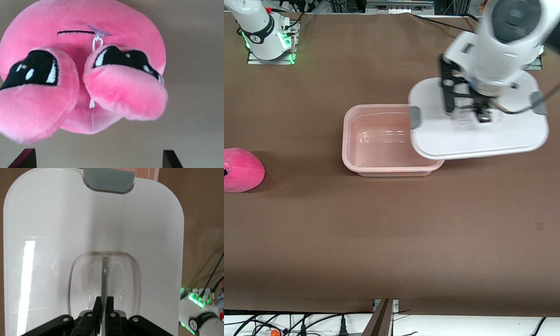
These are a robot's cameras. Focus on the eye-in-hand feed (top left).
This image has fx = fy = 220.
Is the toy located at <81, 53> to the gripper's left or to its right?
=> left
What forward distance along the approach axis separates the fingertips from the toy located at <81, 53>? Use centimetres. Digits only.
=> 1.3
